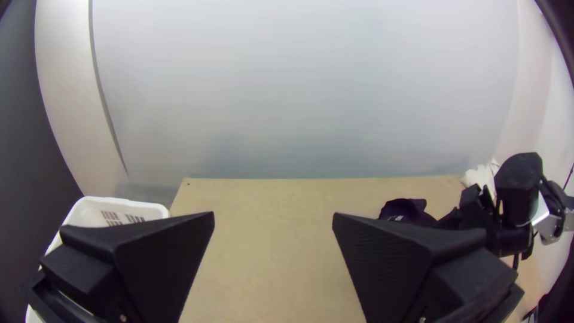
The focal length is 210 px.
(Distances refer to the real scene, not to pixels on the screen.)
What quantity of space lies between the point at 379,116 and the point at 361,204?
0.300 metres

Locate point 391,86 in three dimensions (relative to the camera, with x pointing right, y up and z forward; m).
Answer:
(0.366, 0.244, 0.527)

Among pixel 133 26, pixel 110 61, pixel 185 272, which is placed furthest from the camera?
pixel 110 61

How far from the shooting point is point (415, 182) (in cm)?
54.8

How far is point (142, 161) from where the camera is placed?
2.310ft

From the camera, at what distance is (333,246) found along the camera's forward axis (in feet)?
1.293

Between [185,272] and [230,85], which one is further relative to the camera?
[230,85]

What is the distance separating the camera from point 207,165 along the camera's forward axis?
2.316 ft

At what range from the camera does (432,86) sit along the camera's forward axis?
50.7cm

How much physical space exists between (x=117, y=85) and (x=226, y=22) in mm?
435

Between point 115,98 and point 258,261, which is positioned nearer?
point 258,261

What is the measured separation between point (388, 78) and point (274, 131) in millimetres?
399

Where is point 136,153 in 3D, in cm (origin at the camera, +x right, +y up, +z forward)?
(-53.6, 4.7, 68.2)

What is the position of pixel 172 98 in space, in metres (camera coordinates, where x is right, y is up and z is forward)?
(-0.311, 0.209, 0.564)

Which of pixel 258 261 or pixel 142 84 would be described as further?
pixel 142 84

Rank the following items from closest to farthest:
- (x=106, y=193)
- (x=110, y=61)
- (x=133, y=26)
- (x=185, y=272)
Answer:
1. (x=185, y=272)
2. (x=133, y=26)
3. (x=110, y=61)
4. (x=106, y=193)

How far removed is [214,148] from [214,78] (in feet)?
0.773

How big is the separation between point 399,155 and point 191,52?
0.780 meters

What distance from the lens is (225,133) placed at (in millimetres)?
634

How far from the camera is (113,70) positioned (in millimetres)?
492

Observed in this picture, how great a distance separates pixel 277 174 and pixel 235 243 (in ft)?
1.170

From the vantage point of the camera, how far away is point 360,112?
0.584m

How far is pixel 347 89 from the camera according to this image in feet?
1.788
